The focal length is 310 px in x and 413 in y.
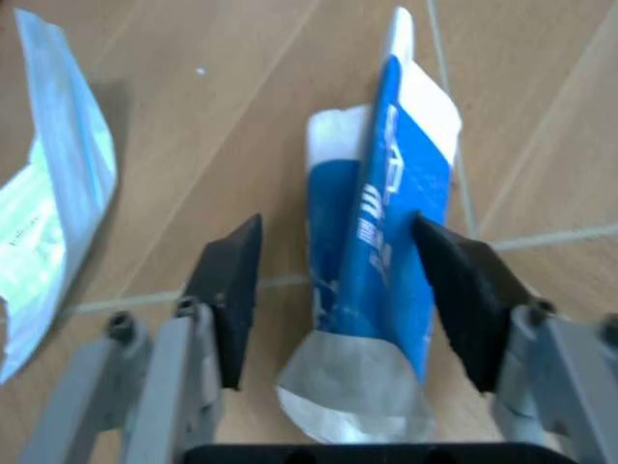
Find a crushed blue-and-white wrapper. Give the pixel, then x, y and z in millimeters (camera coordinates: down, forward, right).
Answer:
(381, 241), at (2, 125, 31)

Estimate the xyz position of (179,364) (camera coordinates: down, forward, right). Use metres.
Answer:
(0.022, 0.070, -0.028)

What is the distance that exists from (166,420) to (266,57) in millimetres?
194

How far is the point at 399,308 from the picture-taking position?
0.126 metres

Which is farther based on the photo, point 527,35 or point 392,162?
point 527,35

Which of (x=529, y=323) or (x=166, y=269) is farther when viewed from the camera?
(x=166, y=269)

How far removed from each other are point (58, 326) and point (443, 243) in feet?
0.801

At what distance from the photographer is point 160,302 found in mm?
196

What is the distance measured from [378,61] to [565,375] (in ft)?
0.533

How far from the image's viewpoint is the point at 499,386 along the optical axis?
88mm

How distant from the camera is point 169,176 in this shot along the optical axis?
21.5 centimetres

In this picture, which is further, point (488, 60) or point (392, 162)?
point (488, 60)

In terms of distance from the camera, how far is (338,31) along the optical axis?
8.03 inches

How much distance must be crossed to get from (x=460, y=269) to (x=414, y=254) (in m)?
0.034

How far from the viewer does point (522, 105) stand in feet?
0.540

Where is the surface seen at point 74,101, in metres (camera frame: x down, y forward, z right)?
(-0.063, 0.194, -0.144)

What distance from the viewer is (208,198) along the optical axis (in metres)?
0.203

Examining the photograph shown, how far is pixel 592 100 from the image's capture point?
0.157 m
